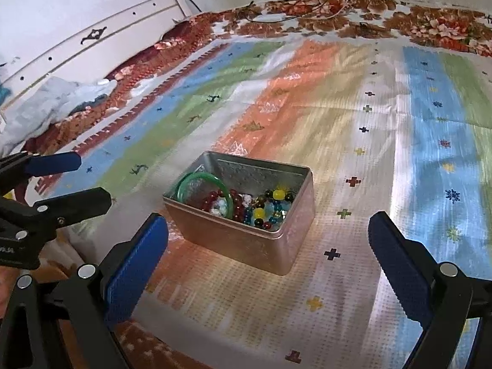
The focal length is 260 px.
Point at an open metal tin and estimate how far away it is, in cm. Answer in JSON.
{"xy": [247, 246], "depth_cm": 22.7}
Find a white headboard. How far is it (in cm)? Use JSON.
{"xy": [103, 43], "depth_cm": 89.8}
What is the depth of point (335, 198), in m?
0.310
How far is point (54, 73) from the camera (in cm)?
72.5
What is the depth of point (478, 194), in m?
0.263
